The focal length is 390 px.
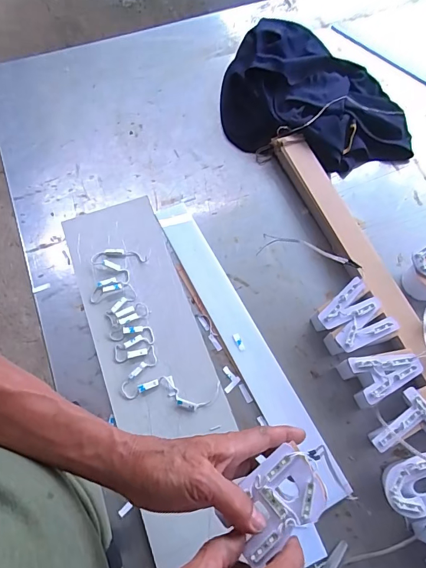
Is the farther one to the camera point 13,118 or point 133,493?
point 13,118

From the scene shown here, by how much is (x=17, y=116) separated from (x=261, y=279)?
51.5cm

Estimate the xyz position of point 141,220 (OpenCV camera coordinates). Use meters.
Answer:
(-0.109, -0.097, 0.594)

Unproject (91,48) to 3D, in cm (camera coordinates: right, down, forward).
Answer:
(-23.1, -44.7, 73.9)

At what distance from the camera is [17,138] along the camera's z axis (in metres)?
0.670

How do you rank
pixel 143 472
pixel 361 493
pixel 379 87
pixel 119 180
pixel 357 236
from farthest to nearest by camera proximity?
pixel 379 87
pixel 119 180
pixel 357 236
pixel 361 493
pixel 143 472

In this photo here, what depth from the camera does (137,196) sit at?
2.027 feet

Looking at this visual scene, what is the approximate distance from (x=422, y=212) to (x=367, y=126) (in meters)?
0.173

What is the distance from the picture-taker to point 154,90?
71.2cm

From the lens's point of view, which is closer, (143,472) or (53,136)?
(143,472)

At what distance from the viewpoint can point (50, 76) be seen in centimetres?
72.8

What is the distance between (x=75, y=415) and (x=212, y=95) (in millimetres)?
607

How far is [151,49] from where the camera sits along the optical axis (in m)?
0.767

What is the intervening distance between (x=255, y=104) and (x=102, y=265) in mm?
362

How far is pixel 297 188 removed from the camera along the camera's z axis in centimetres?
62.5

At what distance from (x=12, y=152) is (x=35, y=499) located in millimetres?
574

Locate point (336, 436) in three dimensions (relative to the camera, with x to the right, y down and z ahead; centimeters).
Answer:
(15.4, 19.0, 48.6)

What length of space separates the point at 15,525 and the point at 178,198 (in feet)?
1.543

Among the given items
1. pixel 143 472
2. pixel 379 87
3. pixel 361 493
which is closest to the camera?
pixel 143 472

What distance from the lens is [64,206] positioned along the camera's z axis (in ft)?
2.014

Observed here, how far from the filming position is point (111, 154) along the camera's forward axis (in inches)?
25.70

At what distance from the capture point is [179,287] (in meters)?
0.562

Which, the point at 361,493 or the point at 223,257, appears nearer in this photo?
the point at 361,493
